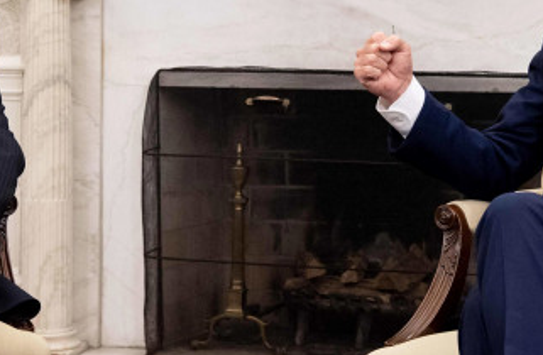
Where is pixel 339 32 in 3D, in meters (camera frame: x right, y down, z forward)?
(0.23, -0.48, 4.13)

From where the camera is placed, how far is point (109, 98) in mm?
4290

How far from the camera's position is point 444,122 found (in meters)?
2.38

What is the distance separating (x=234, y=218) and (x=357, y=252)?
0.43m

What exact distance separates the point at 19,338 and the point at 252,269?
2066 millimetres

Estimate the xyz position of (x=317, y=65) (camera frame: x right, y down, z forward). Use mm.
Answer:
(154, -379, 4160)

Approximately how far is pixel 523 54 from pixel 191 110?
114 cm

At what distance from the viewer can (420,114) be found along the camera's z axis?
2350mm

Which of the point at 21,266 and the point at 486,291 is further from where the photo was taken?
the point at 21,266

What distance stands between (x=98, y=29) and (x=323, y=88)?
0.83 m

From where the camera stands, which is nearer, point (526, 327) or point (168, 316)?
point (526, 327)

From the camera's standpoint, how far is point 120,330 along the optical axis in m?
4.36

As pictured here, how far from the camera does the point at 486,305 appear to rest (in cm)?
200

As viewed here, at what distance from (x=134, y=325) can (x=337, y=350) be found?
720 mm

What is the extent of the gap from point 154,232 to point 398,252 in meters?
0.82

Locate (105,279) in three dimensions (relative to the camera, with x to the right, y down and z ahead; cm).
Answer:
(-58, 35, 435)

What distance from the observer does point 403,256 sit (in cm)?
417

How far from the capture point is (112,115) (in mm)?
4297

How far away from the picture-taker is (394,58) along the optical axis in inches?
90.9

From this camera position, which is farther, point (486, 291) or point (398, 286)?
point (398, 286)

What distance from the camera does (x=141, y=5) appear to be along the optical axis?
13.9 feet
